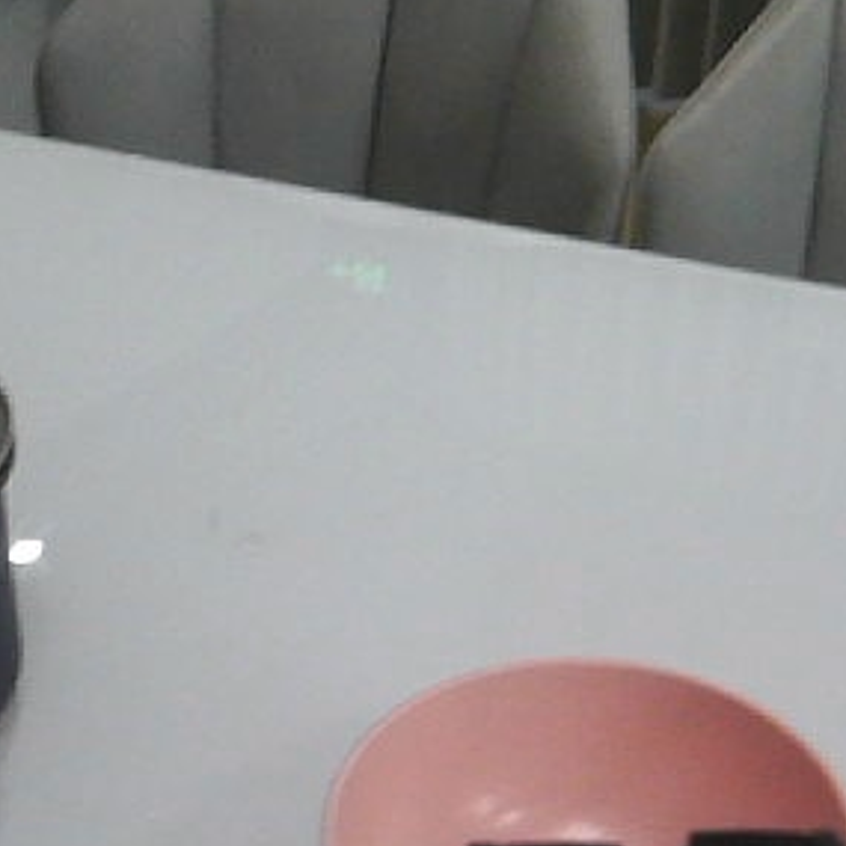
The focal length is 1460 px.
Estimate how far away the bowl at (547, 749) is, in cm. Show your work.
Physical size: about 13.2 cm
Opposite edges: (327, 842), (823, 767)
Size in pixels = sqrt((823 - 327)^2 + (842 - 767)^2) = 502 px
Distance from the camera = focal length * physical size / size in pixels = 1460 * 13.2 / 502 = 38.4 cm
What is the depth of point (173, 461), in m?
0.63
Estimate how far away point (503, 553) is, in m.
0.59
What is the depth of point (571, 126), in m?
1.09
